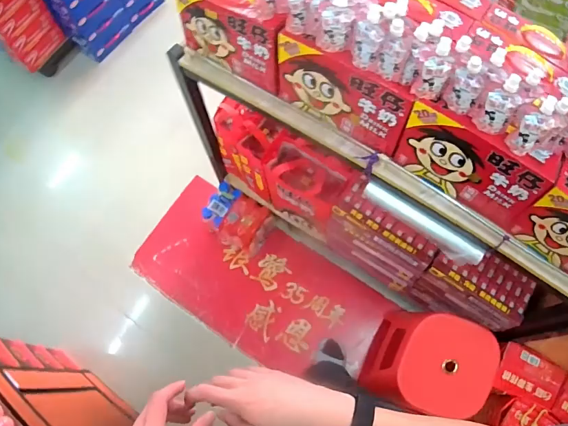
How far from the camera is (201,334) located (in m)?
1.560

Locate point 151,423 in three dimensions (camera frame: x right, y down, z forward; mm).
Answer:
(-133, 204, 362)

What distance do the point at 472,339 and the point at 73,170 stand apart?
2049 mm

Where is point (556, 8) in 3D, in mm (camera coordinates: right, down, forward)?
(1474, -1149, 1772)

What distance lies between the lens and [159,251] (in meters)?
1.654

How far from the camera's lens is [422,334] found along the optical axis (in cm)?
110.7

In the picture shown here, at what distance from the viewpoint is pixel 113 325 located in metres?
2.088

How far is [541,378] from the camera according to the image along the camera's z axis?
1088mm

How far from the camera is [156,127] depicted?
1849 millimetres

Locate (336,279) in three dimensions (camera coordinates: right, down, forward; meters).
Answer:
(0.207, 0.264, 1.663)

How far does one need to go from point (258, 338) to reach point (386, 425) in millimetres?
1218

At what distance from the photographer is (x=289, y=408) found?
0.402 m

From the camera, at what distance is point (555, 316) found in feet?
3.047

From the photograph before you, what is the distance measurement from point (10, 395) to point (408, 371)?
1102 millimetres

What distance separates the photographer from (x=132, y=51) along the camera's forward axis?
1940 millimetres

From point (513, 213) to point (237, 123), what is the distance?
0.855 metres
